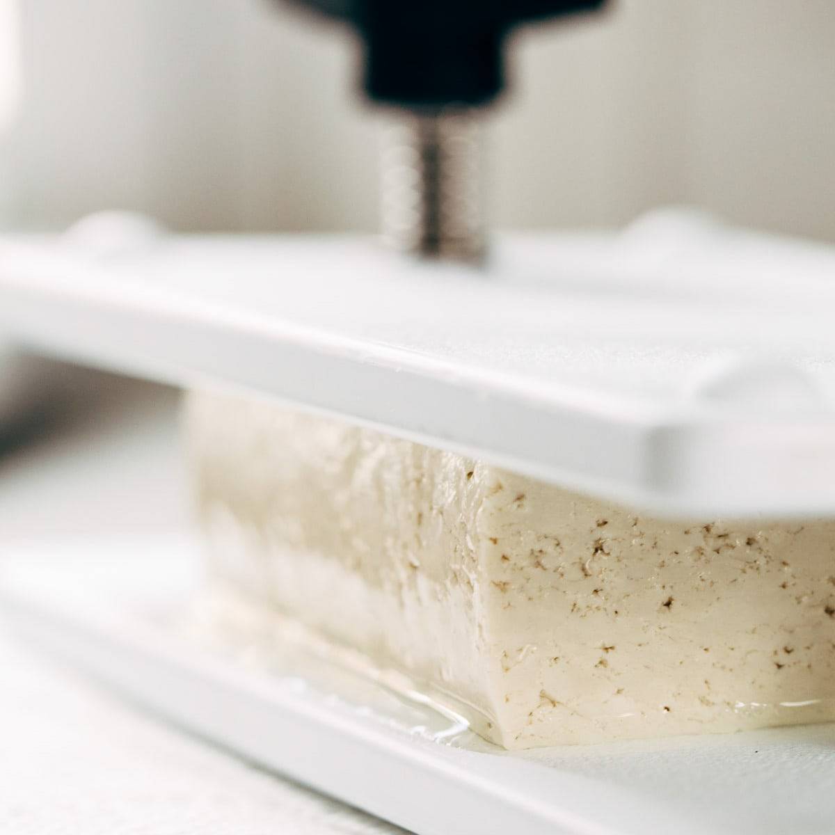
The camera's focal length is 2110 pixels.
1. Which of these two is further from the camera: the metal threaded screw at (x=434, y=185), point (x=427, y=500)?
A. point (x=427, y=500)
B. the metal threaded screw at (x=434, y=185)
B
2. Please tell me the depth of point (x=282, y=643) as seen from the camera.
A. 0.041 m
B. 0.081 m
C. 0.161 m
C
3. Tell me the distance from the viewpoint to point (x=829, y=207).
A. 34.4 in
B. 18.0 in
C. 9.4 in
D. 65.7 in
C
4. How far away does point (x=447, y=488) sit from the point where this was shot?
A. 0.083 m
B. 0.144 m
B
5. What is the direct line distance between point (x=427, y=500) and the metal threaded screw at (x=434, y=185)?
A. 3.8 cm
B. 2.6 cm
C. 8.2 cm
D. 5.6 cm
D
